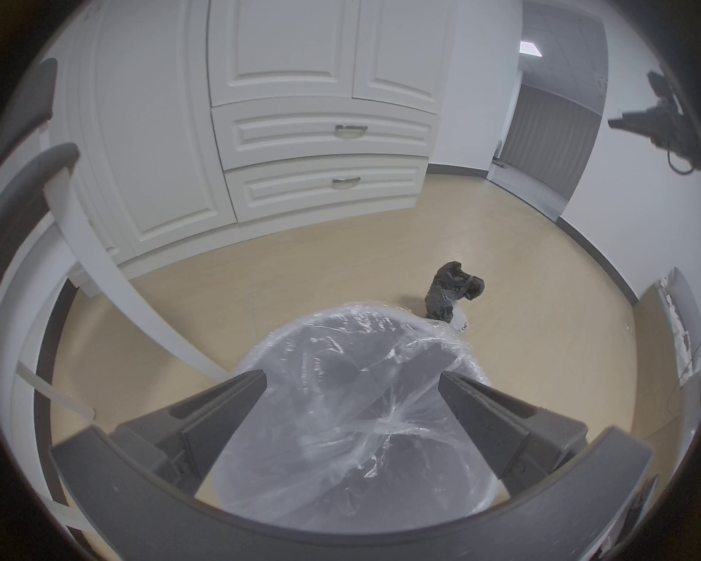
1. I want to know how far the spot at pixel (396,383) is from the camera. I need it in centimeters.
18
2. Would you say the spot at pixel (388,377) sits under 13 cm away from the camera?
no
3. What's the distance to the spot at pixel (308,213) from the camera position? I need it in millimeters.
684
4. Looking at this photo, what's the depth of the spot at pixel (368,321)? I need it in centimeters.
18
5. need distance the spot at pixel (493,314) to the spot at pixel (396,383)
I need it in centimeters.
49
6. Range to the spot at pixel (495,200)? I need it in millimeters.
1247
